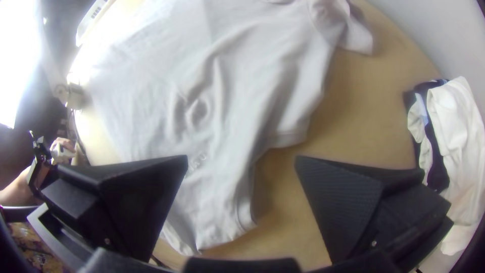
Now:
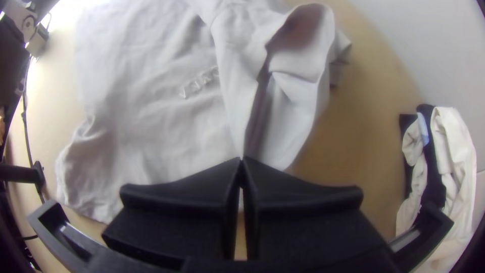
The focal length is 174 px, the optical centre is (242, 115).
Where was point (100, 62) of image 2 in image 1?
[142, 108]
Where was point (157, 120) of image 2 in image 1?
[197, 143]
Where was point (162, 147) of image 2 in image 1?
[205, 160]
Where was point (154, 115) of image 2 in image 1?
[194, 140]
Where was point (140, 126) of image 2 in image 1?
[187, 149]
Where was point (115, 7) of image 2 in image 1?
[135, 57]
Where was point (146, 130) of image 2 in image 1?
[192, 151]
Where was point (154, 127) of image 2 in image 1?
[196, 148]
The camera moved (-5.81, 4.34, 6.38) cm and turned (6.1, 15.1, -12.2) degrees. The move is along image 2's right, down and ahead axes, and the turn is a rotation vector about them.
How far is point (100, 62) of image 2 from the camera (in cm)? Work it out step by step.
Match in image 1: (142, 108)
Lens distortion: too large to triangulate
Depth by eye ≈ 18.4 cm
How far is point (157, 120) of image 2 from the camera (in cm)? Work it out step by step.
Match in image 1: (197, 143)
Lens distortion: too large to triangulate
Depth by eye ≈ 17.5 cm
